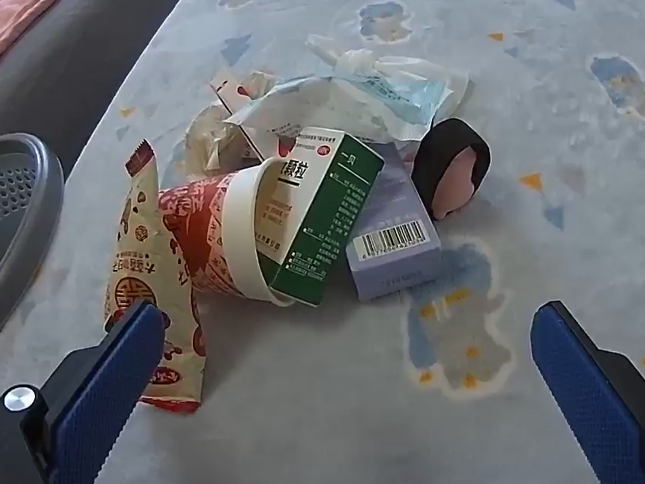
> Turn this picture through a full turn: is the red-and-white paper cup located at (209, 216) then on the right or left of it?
Left
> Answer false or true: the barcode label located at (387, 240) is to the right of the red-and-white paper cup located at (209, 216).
True
